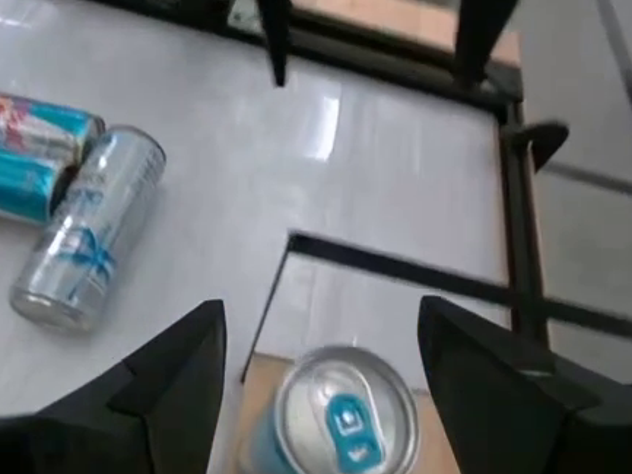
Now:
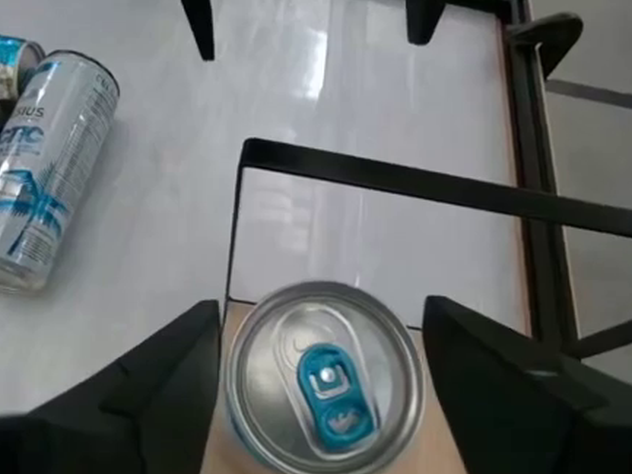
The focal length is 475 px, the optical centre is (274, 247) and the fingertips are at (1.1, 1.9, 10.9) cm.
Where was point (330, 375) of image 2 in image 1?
[349, 417]
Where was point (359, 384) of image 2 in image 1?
[371, 425]
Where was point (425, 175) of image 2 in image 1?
[430, 271]
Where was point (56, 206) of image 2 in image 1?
[107, 259]
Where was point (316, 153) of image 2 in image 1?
[345, 247]
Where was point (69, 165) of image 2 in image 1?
[121, 224]
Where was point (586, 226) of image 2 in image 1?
[569, 320]
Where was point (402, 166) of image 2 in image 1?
[412, 263]
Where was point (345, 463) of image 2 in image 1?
out of view
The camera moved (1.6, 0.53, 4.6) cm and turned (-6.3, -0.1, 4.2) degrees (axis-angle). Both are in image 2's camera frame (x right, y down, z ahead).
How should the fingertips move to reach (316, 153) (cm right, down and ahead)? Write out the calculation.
Match in image 1: (345, 247)
Lens distortion: small
Without the rotation = (345, 247) rotated by (6.3, 0.1, -4.2) degrees = (344, 189)
Disparity in y = 189 - 153 = 36 px
Pixels from centre = 189 - 247 = -58 px
Depth = (focal length × move down - pixels from centre × move ahead) / disparity = (475 × 0.53 - (-58) × 4.6) / 36 = (251.75 - (-266.8)) / 36 = 518.55 / 36 = 14.4 cm
Right of the camera = (x - centre x) × depth / focal length = (316 - 274) × 14.4 / 475 = 1.3 cm
Down from the camera = (y - centre y) × depth / focal length = (153 - 247) × 14.4 / 475 = -2.8 cm
From the fingertips = (right, down, depth) - fingertips = (1.3, -2.8, 14.4) - (1.1, 1.9, 10.9) = (0.2, -4.7, 3.5) cm
Would the fingertips close on that exact spot? no
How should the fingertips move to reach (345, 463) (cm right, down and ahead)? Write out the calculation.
Match in image 1: out of view, so can't triangulate
Estimated depth ≈ 11.9 cm
Right of the camera = (x - centre x) × depth / focal length = (345 - 274) × 11.9 / 475 = 1.8 cm
Down from the camera = (y - centre y) × depth / focal length = (463 - 247) × 11.9 / 475 = 5.4 cm
From the fingertips = (right, down, depth) - fingertips = (1.8, 5.4, 11.9) - (1.1, 1.9, 10.9) = (0.7, 3.5, 1.0) cm
Would the fingertips close on that exact spot? no
